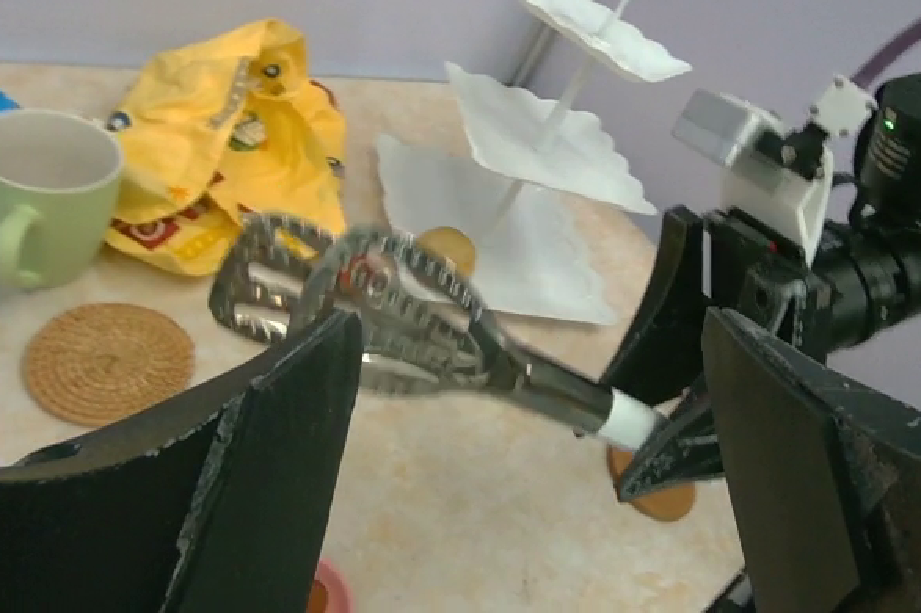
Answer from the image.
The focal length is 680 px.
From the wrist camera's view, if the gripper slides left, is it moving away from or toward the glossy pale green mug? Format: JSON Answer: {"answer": "toward"}
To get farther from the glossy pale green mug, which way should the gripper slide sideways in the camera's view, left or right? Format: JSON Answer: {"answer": "right"}
